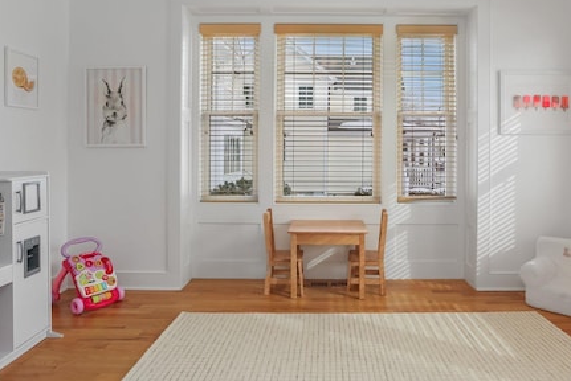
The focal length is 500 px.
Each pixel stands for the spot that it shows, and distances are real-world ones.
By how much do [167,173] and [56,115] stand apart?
1058 millimetres

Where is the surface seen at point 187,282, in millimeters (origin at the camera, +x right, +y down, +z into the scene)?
(-911, 859, 4856)

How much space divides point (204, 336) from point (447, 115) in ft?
9.83

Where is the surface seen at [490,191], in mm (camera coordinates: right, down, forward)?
(1854, 7, 4349)

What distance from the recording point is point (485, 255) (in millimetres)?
4394

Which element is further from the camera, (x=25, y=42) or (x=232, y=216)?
(x=232, y=216)

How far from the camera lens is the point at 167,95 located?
455 centimetres

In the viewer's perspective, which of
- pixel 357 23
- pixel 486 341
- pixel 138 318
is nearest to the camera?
pixel 486 341

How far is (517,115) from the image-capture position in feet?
14.0

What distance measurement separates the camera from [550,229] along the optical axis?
435 centimetres

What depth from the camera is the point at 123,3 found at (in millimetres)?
4536

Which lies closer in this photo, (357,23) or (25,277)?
(25,277)

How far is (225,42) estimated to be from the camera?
4879 millimetres

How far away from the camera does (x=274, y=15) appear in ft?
15.5

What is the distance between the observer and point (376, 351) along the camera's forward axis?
316cm

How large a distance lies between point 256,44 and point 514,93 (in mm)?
2475

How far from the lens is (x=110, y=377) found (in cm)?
295

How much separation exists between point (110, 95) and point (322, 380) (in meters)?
3.16

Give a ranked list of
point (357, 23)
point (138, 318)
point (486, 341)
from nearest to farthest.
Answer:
point (486, 341) < point (138, 318) < point (357, 23)

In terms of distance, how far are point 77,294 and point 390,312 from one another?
8.43ft

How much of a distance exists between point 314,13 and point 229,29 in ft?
2.74

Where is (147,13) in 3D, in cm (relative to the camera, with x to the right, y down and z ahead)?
(-124, -161, 453)
